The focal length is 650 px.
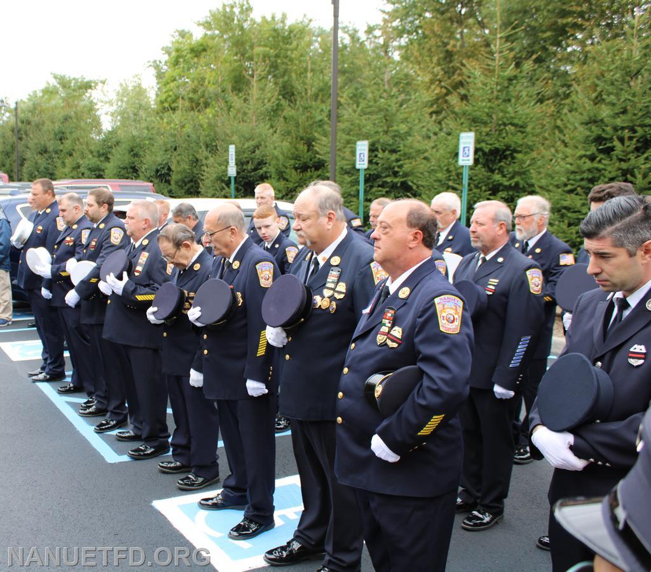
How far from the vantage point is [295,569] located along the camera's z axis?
3.91 m

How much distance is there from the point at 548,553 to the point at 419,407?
2144mm

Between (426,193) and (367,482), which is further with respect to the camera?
(426,193)

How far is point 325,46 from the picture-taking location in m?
34.8

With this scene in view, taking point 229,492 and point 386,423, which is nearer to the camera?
point 386,423

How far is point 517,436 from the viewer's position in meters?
5.80

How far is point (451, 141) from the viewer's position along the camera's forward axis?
1316cm

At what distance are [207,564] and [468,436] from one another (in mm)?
1999

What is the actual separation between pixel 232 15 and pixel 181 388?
1530 inches

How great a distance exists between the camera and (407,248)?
292cm

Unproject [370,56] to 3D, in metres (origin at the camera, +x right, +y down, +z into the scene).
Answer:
(1.05, -5.32, 15.01)

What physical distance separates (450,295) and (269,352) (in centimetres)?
174

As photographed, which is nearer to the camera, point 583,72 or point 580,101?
point 580,101

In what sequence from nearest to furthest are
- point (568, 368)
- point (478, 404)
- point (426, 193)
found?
1. point (568, 368)
2. point (478, 404)
3. point (426, 193)

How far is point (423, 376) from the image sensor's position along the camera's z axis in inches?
106

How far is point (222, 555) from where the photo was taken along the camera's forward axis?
4012mm

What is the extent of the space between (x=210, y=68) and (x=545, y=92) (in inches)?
1065

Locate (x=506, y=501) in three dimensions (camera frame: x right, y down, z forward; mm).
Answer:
(1360, 1620, 4867)

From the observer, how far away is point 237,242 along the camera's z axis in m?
4.44

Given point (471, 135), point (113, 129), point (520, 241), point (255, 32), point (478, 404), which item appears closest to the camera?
point (478, 404)

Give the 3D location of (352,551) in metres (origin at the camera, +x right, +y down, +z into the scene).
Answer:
(0.15, 1.50, 3.65)

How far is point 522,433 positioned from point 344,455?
3326 mm

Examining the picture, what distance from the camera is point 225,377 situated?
434 centimetres
